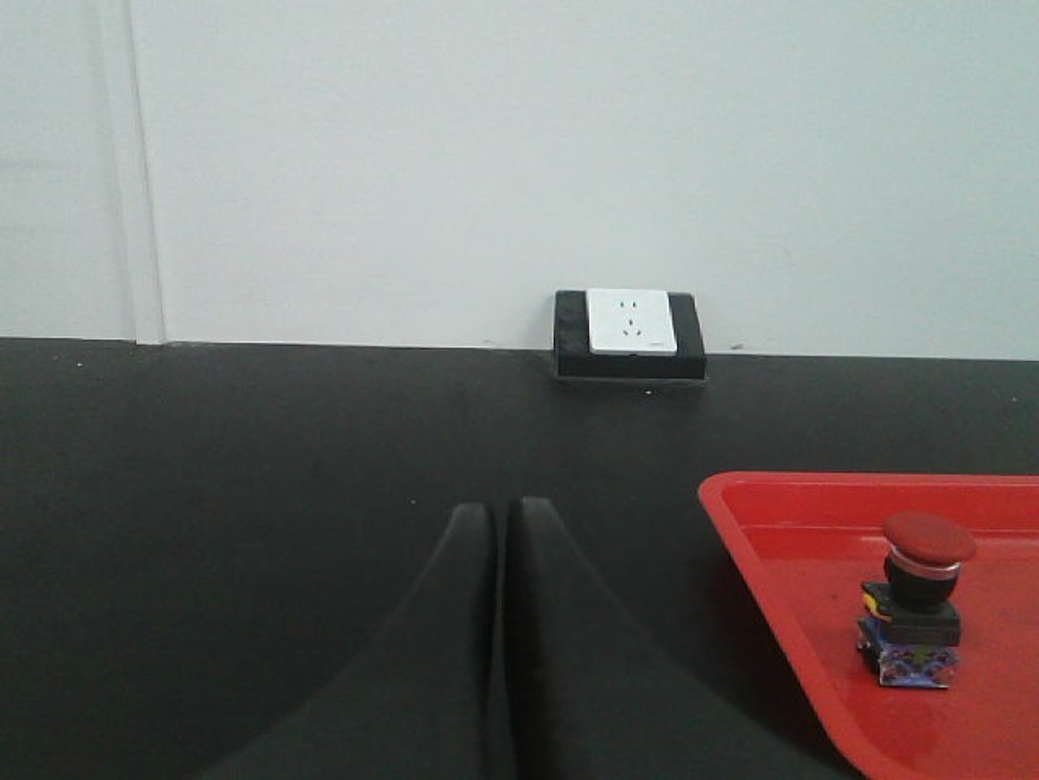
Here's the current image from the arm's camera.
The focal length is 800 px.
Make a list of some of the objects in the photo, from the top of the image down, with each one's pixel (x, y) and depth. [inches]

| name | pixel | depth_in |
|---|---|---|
| black power outlet box | [573, 358] | 31.2 |
| red plastic tray | [802, 543] | 19.7 |

